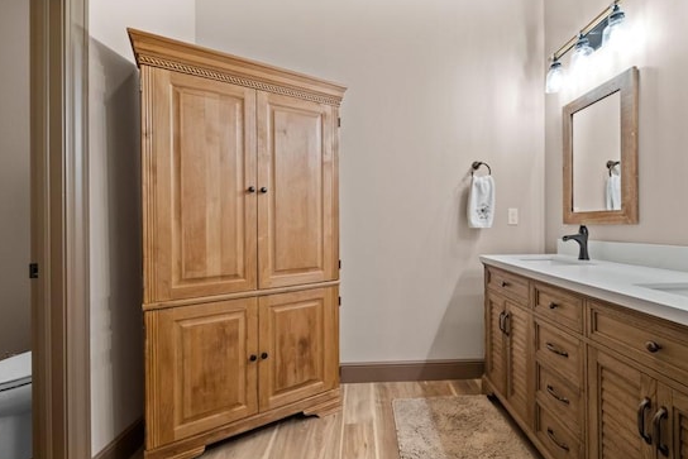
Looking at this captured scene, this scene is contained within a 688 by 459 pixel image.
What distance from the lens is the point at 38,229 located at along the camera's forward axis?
1393 millimetres

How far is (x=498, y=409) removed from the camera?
1967mm

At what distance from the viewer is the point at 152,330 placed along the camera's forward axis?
1550mm

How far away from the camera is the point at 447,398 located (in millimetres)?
2110

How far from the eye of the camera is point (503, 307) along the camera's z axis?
6.07ft

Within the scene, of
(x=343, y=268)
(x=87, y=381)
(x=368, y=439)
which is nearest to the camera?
(x=87, y=381)

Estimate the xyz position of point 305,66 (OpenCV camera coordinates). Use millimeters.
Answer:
(-246, -1069, 2386)

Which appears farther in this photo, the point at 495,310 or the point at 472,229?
the point at 472,229

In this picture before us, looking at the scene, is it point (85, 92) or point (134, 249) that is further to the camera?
point (134, 249)

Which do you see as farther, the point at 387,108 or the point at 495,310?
the point at 387,108

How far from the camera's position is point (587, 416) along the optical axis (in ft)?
3.74

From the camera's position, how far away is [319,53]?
239 cm

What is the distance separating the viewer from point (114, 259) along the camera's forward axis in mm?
1675

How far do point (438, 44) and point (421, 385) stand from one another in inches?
89.5

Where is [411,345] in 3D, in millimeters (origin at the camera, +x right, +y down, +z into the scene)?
(463, 789, 2388)

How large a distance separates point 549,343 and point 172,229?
165 centimetres

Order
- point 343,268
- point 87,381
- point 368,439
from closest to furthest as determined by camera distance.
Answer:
point 87,381, point 368,439, point 343,268

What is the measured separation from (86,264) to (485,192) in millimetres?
2133

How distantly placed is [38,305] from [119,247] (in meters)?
0.39

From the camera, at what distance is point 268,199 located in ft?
5.98

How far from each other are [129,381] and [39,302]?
1.94ft

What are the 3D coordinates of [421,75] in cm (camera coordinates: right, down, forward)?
(53, -103, 239)

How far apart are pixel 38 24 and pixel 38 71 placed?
18 centimetres
